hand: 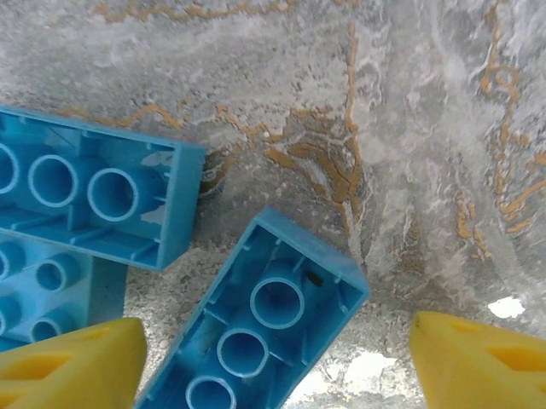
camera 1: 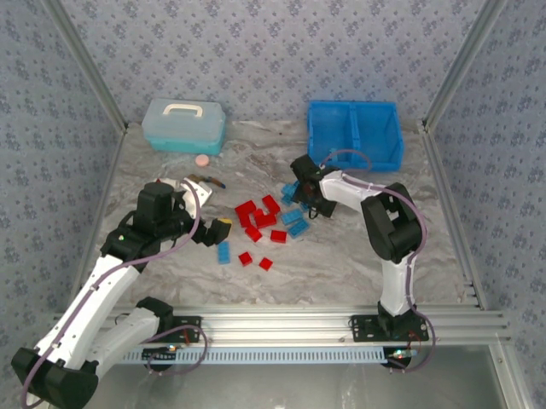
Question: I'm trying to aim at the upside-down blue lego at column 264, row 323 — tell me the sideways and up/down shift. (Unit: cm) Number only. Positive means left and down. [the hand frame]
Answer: (+0.3, -1.4)

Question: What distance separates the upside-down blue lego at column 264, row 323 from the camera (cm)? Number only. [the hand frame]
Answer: 7.8

